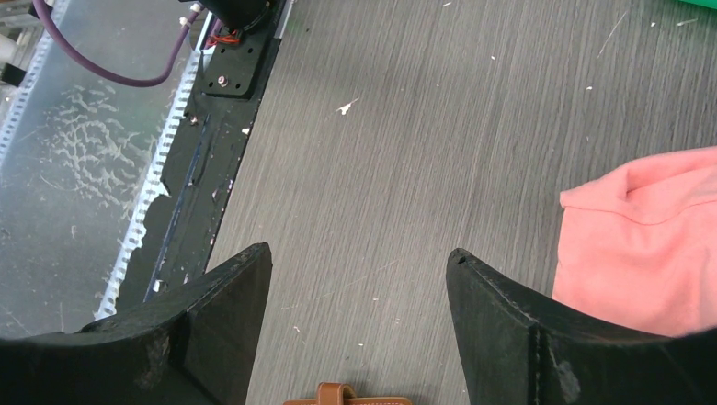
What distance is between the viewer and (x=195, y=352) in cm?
8.6

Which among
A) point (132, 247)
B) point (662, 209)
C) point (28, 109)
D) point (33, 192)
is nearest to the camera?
point (662, 209)

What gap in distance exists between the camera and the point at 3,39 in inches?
26.51

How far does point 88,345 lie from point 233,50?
16.52 inches

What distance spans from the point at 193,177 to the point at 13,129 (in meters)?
0.416

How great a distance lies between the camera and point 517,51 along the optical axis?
29.7cm

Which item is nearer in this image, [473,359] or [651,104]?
[473,359]

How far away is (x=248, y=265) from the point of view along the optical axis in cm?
12.6

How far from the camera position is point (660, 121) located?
0.244 meters

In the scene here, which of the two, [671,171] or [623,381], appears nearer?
[623,381]

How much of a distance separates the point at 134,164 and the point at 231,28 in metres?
0.190

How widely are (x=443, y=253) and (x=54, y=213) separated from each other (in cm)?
49.6

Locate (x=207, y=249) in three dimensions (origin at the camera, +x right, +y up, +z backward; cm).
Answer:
(-14.4, -4.5, -38.1)

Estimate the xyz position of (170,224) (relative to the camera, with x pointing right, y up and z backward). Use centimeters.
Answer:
(-19.2, -2.3, -40.7)

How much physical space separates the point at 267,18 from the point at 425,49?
17.8cm

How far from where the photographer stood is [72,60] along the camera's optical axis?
585mm

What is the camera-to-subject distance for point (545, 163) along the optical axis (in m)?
0.267

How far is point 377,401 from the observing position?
0.254m

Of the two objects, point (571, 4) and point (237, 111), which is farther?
point (237, 111)

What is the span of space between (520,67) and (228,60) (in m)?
0.291

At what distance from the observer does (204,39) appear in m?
0.462

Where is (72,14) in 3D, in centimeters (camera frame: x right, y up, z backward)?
(-44.5, 29.3, -62.3)

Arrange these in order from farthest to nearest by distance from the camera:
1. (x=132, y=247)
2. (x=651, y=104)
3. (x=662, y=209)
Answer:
1. (x=132, y=247)
2. (x=651, y=104)
3. (x=662, y=209)
